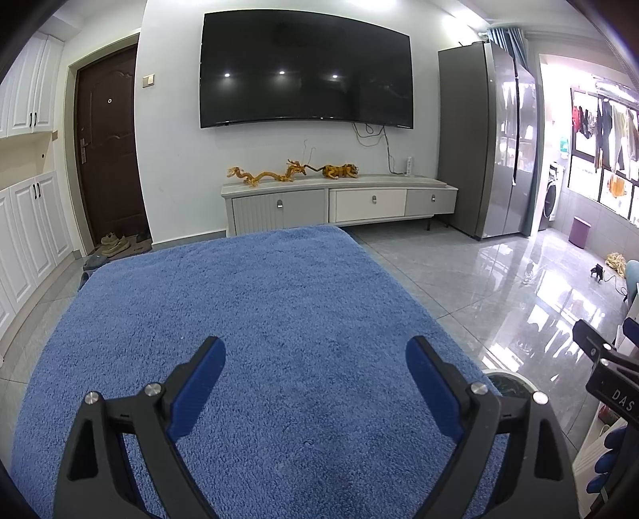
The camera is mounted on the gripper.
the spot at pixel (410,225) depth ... 196 cm
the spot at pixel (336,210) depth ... 153 cm
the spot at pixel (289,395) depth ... 20 cm
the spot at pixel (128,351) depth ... 22 cm
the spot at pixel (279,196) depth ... 137 cm
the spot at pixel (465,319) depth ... 93 cm
